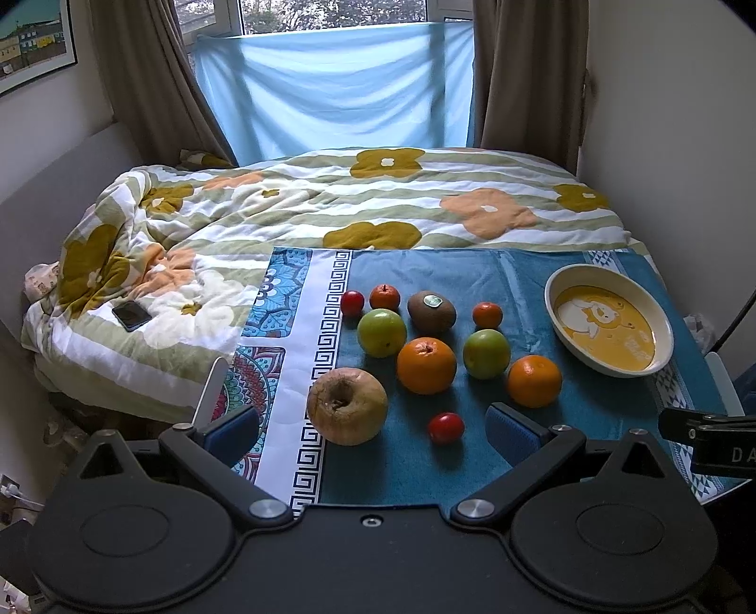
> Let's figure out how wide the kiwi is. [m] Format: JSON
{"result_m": 0.051}
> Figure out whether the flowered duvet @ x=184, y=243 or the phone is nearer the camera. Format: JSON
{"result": "phone"}
